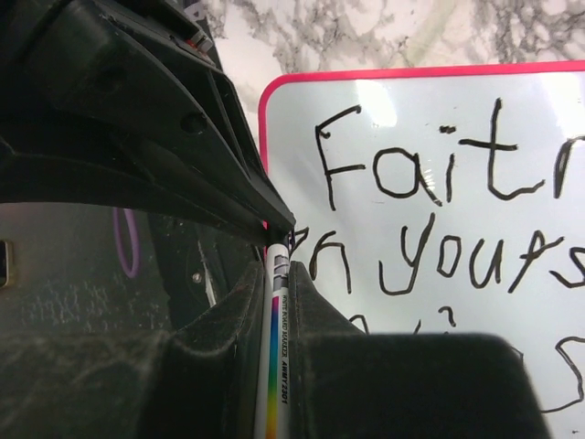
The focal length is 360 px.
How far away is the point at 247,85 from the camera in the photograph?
0.46 meters

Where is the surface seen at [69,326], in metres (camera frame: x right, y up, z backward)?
(-0.295, -0.136, -0.464)

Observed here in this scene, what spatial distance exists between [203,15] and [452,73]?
17.27 inches

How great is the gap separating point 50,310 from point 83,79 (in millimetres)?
511

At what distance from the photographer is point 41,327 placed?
1.563 ft

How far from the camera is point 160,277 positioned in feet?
1.44

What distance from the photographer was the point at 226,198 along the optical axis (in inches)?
6.45

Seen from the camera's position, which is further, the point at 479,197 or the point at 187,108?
the point at 479,197

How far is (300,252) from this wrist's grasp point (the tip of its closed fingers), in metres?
0.13

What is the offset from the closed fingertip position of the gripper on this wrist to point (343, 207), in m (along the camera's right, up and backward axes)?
(0.041, 0.030, -0.111)

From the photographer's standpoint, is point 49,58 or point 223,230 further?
point 223,230

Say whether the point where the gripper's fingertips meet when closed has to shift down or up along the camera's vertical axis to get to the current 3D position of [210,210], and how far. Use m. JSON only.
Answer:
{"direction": "up", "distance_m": 0.024}

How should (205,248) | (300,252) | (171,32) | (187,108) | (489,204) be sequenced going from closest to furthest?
(187,108), (171,32), (489,204), (300,252), (205,248)

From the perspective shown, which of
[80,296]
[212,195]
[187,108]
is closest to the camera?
[187,108]

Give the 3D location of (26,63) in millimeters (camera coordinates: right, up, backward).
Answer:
(-59, 35, -79)

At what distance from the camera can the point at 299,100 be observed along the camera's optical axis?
24.7cm

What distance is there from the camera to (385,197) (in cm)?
24.9

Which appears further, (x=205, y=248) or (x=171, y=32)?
(x=205, y=248)

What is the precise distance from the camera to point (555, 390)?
0.25m

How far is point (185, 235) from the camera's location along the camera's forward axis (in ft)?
1.44

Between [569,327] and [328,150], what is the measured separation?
0.660 ft

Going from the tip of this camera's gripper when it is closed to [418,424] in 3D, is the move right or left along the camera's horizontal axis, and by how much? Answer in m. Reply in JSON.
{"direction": "right", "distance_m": 0.016}

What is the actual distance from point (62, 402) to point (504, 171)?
24.7cm

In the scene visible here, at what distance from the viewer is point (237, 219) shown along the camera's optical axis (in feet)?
0.54

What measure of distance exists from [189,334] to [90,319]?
0.46 meters

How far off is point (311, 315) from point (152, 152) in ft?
0.29

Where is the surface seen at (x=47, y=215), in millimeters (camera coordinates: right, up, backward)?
(-359, 9, -516)
